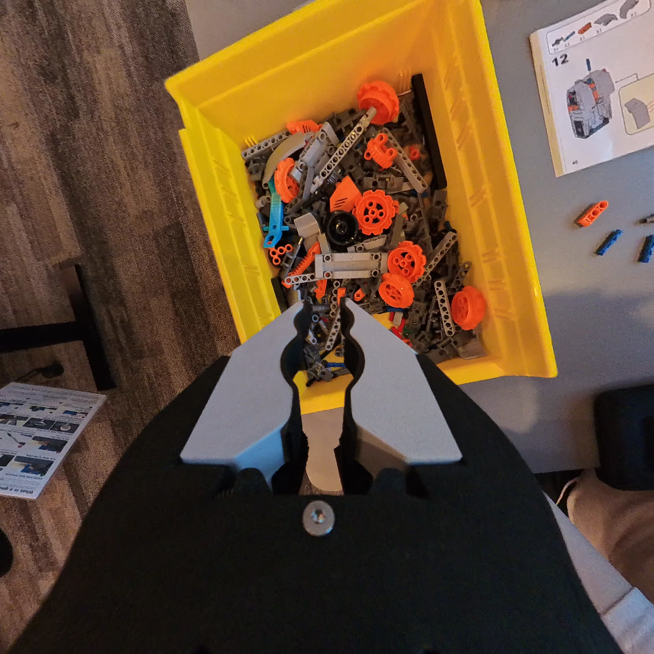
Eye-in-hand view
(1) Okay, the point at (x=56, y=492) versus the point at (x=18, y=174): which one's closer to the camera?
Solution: The point at (x=18, y=174)
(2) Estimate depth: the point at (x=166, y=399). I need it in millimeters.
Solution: 1211 mm
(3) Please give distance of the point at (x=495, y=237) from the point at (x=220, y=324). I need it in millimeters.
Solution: 1072 mm
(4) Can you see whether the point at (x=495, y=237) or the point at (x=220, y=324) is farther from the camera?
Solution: The point at (x=220, y=324)
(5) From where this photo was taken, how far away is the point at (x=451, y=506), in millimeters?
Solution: 55 mm
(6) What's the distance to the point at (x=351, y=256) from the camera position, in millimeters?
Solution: 263 mm
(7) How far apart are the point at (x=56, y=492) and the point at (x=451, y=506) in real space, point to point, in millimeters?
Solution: 2109 mm
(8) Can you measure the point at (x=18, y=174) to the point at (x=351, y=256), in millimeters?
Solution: 1749 mm
